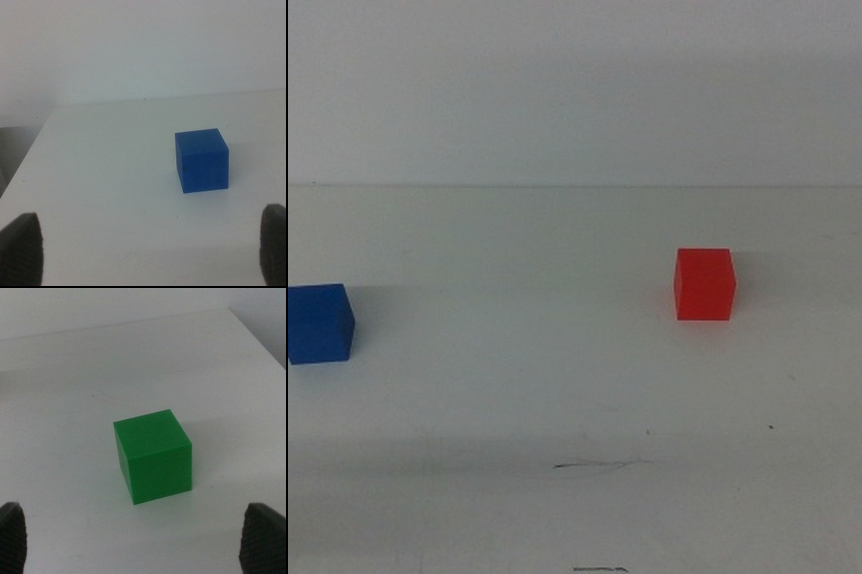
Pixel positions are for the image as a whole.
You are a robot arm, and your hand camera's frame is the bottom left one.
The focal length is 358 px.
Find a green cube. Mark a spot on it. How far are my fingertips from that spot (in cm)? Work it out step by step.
Where the fingertips would meet: pixel (132, 529), depth ~ 11.9 cm
Green cube: pixel (153, 456), depth ~ 26.5 cm
Ahead = object depth - fingertip depth = 26.5 - 11.9 = 14.6 cm
Right of the fingertips ~ 2.5 cm
Down from the fingertips ~ -1.5 cm
Distance = sqrt(ahead**2 + right**2 + down**2) = sqrt(14.6**2 + 2.5**2 + (-1.5)**2) = 14.9 cm
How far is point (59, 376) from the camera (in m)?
0.49
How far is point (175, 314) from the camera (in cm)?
60.8
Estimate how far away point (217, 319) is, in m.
0.58
